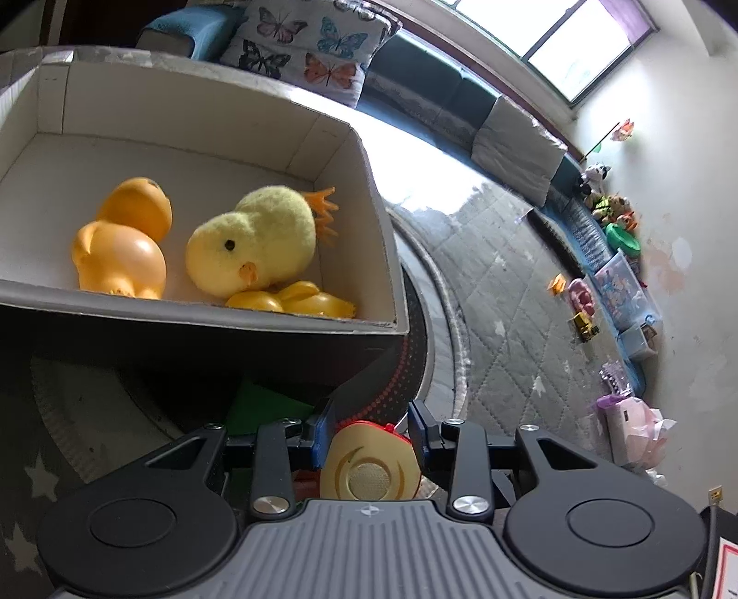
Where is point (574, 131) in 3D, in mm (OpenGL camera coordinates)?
(1615, 1546, -2071)

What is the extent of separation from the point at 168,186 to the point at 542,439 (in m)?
0.249

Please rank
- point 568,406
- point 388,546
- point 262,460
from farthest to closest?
point 568,406 → point 262,460 → point 388,546

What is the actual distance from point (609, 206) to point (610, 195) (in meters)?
0.079

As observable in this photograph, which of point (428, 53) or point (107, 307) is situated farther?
point (428, 53)

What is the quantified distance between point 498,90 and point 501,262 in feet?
6.437

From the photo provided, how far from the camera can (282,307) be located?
164 mm

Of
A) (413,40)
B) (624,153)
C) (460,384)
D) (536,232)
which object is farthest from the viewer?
(624,153)

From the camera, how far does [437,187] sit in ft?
1.317

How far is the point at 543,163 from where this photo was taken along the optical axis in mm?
1634

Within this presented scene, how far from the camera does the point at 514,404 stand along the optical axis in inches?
10.61

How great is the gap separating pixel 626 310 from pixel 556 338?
1.575 meters

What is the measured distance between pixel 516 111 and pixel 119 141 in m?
1.881

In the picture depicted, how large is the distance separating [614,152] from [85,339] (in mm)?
2756

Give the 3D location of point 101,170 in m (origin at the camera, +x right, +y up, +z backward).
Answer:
(-0.187, 0.107, -0.163)

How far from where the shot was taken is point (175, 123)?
18.8 cm

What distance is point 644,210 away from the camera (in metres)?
1.570

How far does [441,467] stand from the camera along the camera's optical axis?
3.99 inches

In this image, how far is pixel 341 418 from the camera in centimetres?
19.0

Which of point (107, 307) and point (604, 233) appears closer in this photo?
point (107, 307)

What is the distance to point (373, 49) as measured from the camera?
108.8cm

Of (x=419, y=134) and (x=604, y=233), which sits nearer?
(x=419, y=134)

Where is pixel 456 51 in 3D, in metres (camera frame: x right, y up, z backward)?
(0.483, 1.566, -1.460)
